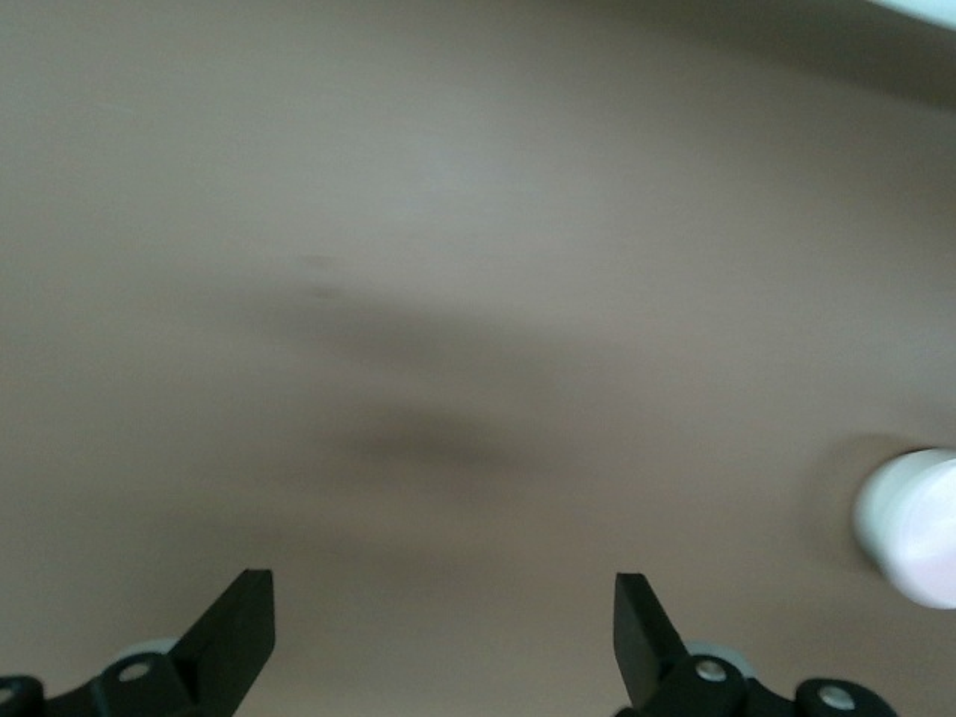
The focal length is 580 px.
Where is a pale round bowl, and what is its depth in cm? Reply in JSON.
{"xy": [911, 528], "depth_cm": 44.8}
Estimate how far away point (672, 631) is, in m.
0.119
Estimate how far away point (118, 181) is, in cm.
37.9
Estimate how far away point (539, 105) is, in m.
0.390
